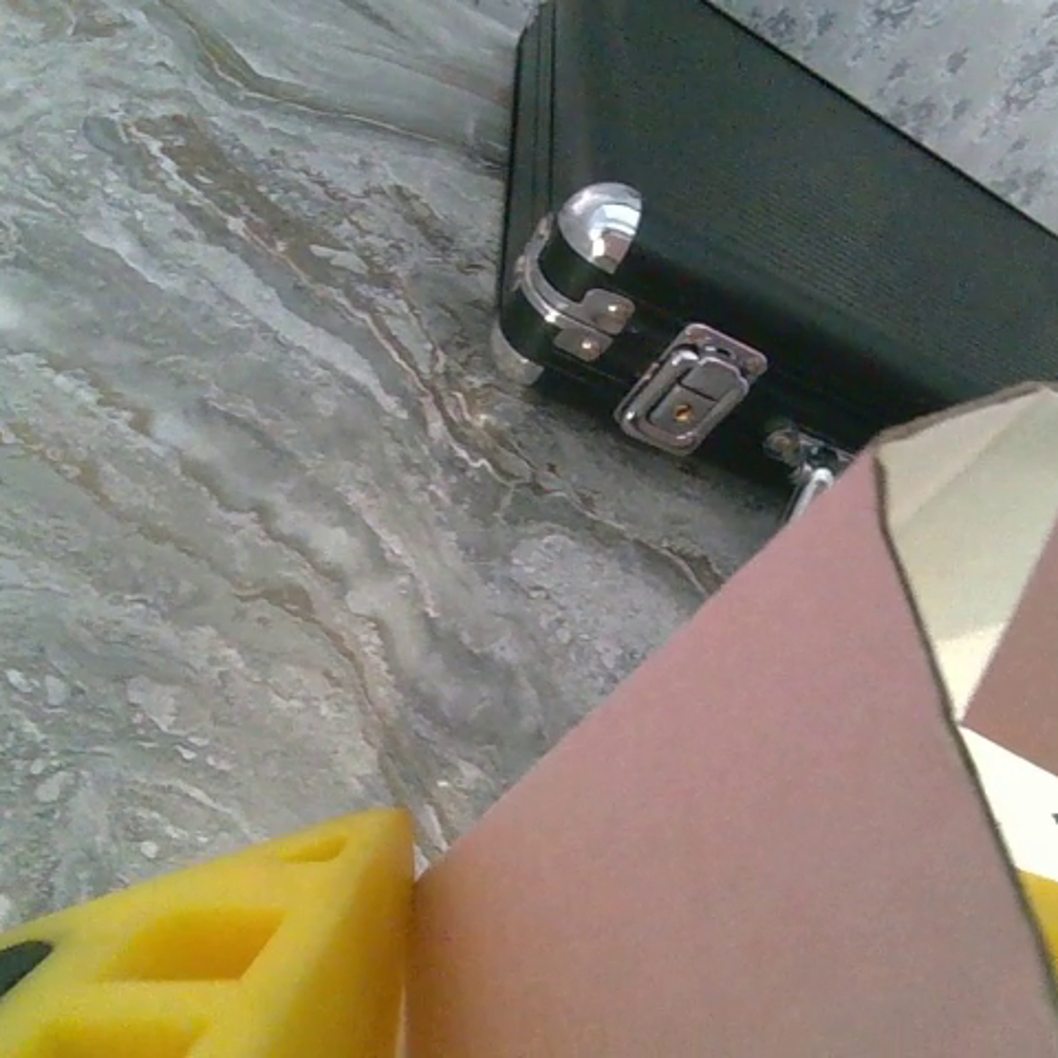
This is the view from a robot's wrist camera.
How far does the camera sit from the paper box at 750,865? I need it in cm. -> 5.6 centimetres
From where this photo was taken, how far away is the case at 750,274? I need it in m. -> 0.226 metres
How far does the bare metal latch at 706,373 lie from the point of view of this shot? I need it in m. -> 0.231 metres
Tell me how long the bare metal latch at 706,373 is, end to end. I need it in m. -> 0.037 metres
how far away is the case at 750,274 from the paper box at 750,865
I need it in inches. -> 7.7 inches
